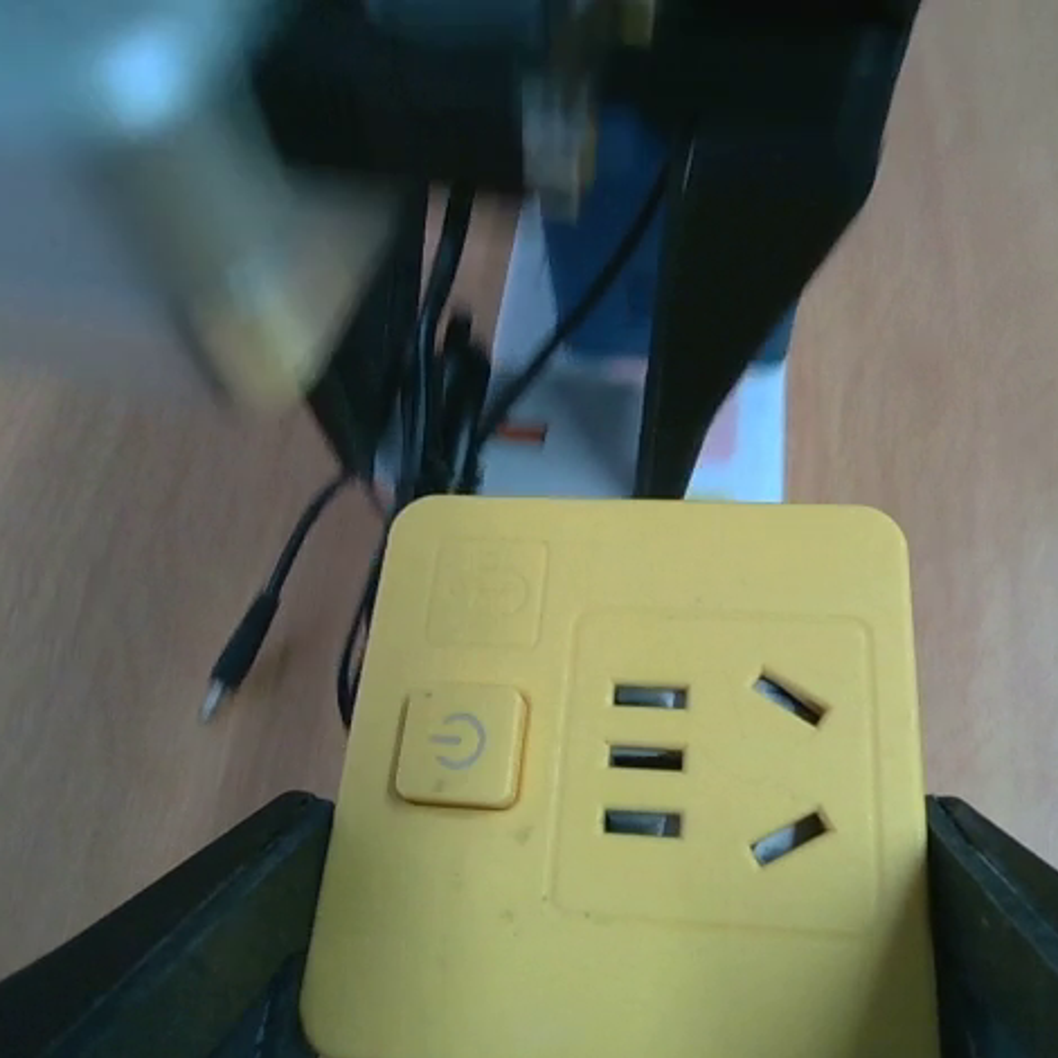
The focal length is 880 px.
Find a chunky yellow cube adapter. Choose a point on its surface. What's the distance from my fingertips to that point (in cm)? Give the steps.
Where the fingertips would meet: at (619, 845), depth ≈ 9.5 cm
Chunky yellow cube adapter: at (629, 854), depth ≈ 8.5 cm
Ahead = object depth - fingertip depth = 8.5 - 9.5 = -1.0 cm
Right of the fingertips ≈ 0.1 cm
Down from the fingertips ≈ -0.3 cm
Distance = √(ahead² + right² + down²) = √((-1.0)² + 0.1² + (-0.3)²) = 1.0 cm
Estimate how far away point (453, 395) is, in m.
0.147
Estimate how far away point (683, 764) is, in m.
0.088
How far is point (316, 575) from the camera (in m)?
0.243
